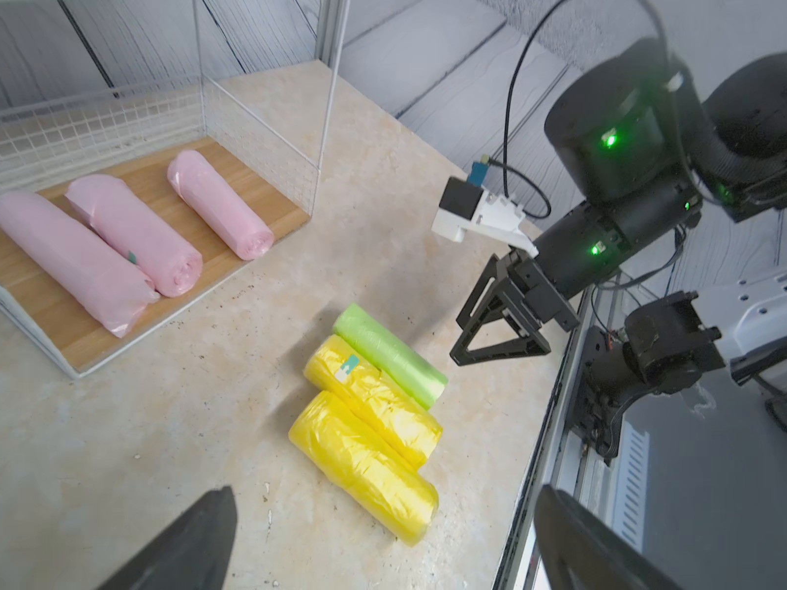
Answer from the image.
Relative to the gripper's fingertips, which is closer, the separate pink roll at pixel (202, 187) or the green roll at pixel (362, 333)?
green roll

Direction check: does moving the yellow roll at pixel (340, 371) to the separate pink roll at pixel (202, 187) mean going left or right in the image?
left

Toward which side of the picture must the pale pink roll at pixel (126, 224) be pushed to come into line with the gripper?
right

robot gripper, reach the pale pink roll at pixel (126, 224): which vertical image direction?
up

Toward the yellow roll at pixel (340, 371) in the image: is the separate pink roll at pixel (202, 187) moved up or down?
down

